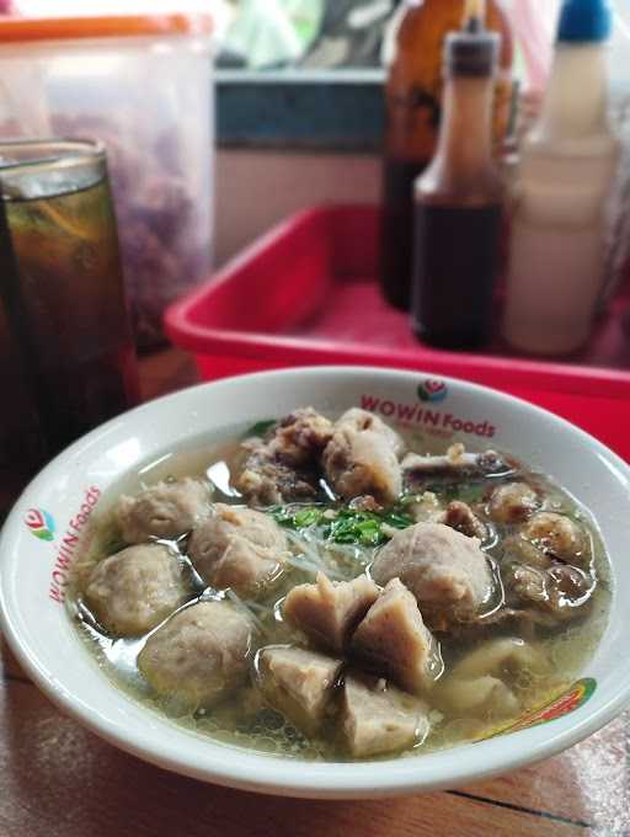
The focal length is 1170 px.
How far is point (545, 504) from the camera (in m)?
0.378
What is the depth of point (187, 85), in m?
0.534
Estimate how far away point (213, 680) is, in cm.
32.6
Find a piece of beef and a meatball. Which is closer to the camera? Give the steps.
Piece of beef: pixel (363, 458), depth: about 38.9 cm
Meatball: pixel (437, 570), depth: about 33.8 cm
Depths: 33.8 < 38.9
Closer: meatball
